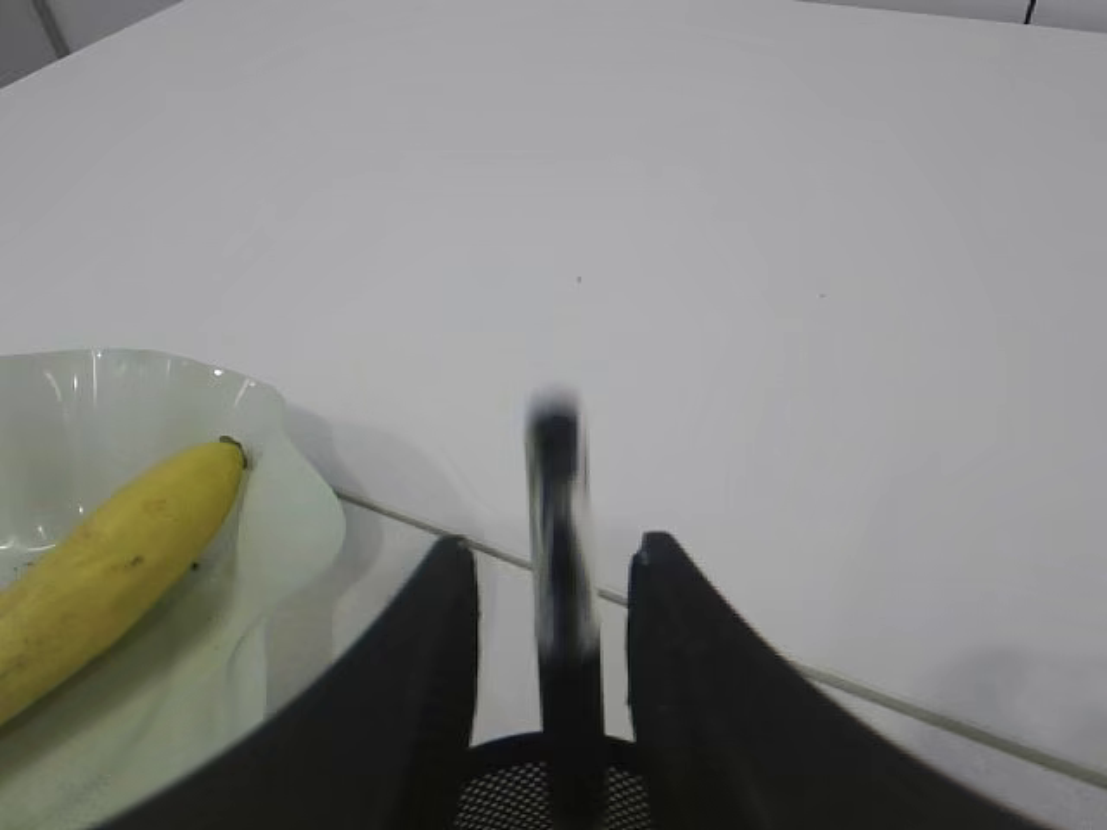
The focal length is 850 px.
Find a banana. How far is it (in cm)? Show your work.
Position in the image: (94, 587)
Opposite edges: (73, 532), (144, 612)
Apparent size = sqrt((144 - 73)**2 + (612 - 532)**2) = 107 px
Actual size ~ 3.4 cm
Distance = focal length * actual size / apparent size = 850 * 3.4 / 107 = 27.0 cm
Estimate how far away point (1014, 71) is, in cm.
56.9
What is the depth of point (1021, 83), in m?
0.555
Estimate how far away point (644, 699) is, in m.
0.106
